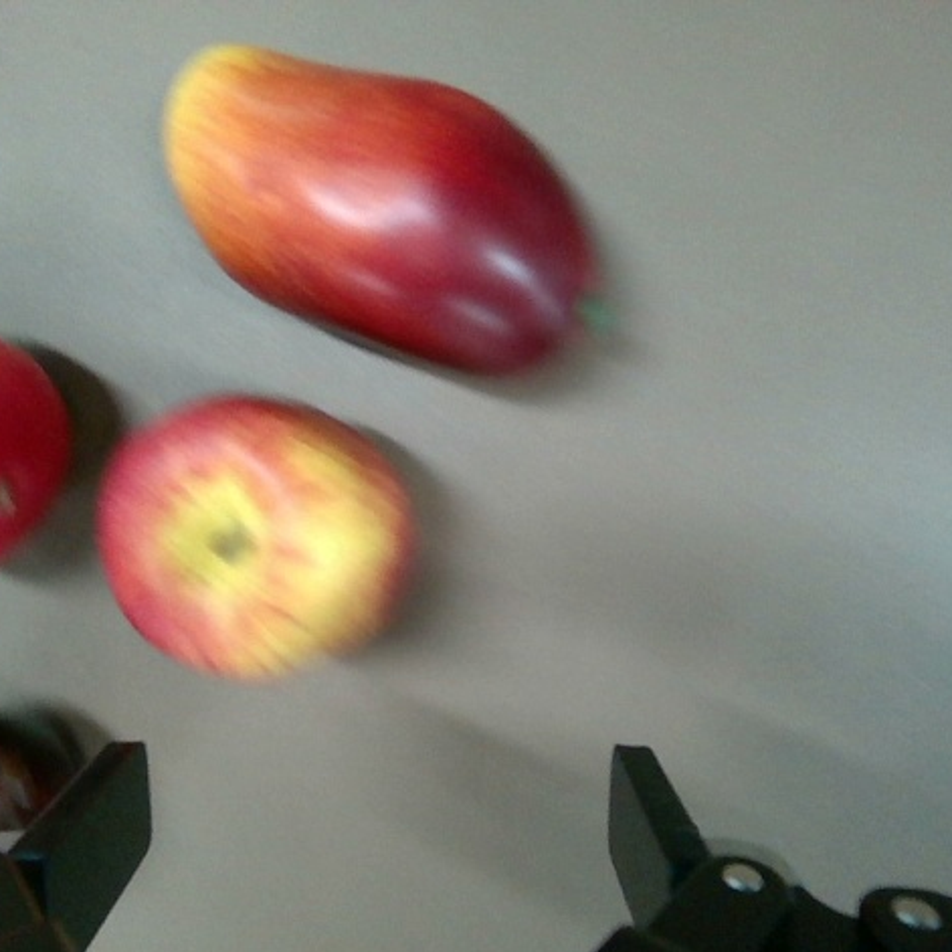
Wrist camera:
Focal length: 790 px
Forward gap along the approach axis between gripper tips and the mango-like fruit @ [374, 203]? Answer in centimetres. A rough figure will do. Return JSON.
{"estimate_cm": 2}
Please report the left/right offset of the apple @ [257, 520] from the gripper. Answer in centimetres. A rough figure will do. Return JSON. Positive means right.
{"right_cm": -3}
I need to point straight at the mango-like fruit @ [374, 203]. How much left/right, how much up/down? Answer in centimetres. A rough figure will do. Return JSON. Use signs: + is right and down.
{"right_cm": 0, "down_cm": -13}
